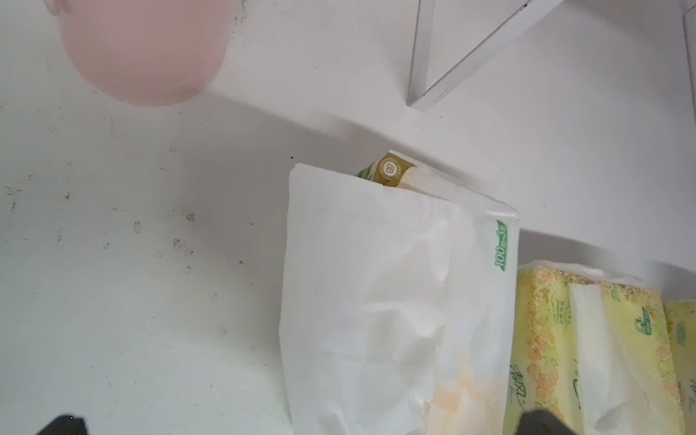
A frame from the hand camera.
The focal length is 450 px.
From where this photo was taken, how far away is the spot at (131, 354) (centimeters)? 21.5 cm
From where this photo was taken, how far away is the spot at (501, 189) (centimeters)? 32.7 cm
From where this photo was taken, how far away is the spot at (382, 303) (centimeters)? 21.7 cm
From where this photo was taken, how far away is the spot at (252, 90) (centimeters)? 26.7 cm
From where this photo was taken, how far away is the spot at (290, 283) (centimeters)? 17.4 cm
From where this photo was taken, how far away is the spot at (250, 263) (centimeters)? 24.6 cm
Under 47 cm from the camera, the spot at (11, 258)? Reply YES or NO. YES
